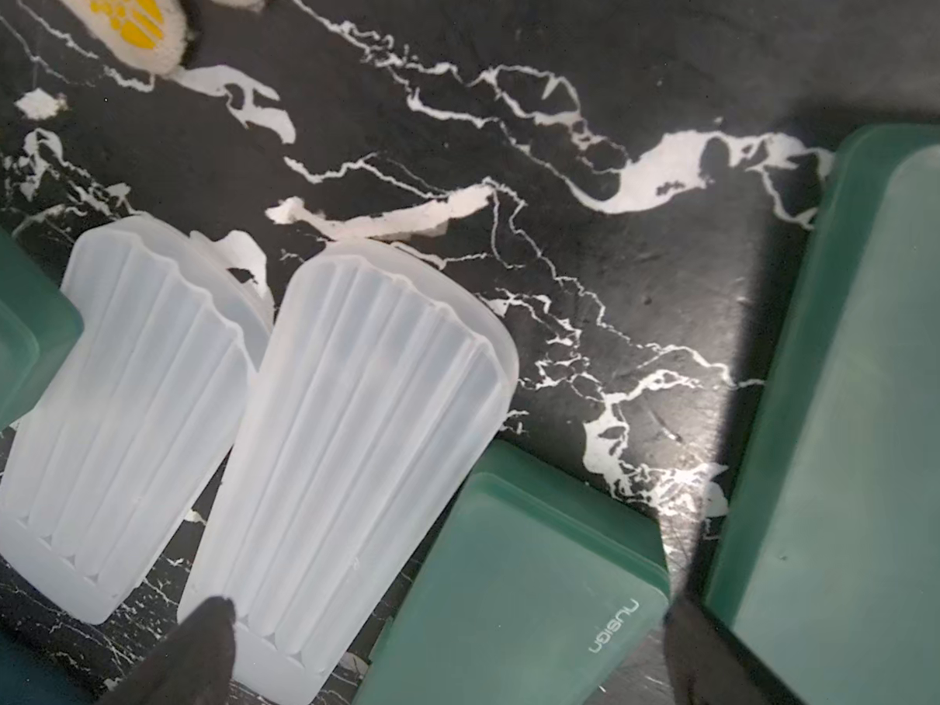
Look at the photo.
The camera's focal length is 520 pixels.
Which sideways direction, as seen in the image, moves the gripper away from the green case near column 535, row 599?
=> left
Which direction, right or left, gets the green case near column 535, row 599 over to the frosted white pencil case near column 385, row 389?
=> left
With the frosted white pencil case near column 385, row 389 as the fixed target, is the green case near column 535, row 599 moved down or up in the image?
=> up
